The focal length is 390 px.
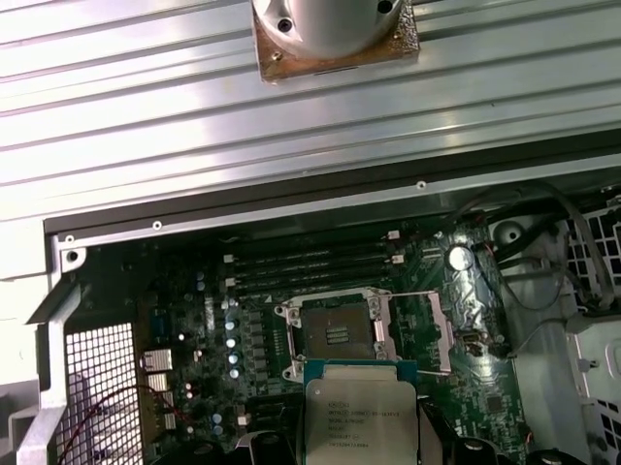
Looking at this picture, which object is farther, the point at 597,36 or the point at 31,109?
the point at 31,109

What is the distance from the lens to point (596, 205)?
292 millimetres

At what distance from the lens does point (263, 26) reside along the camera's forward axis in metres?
0.374

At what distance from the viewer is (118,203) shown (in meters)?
0.387

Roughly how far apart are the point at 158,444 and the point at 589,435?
359mm

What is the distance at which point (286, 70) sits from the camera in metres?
0.377

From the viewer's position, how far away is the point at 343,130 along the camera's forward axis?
14.82 inches

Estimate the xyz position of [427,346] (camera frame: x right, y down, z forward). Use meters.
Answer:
(0.099, 0.093, 0.326)

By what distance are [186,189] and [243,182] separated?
0.057 meters

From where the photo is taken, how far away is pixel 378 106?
376 millimetres

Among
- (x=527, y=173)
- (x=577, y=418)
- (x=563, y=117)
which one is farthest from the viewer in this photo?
(x=563, y=117)

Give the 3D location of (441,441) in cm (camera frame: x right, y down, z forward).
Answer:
(4.0, 6.3, 11.8)

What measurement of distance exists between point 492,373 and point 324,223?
18.8 centimetres

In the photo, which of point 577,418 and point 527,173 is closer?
point 527,173

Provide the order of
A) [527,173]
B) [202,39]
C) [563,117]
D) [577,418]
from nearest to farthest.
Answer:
1. [527,173]
2. [577,418]
3. [563,117]
4. [202,39]

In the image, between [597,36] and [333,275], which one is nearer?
[333,275]

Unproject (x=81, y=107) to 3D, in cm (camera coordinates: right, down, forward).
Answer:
(-23.9, -13.5, 39.7)

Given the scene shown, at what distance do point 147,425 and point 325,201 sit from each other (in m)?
0.250

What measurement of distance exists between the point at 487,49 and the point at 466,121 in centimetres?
7.7

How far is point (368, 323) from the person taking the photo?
12.96 inches

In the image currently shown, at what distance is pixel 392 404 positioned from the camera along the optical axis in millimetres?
152

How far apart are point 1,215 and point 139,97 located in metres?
0.186

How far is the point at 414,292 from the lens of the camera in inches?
13.04
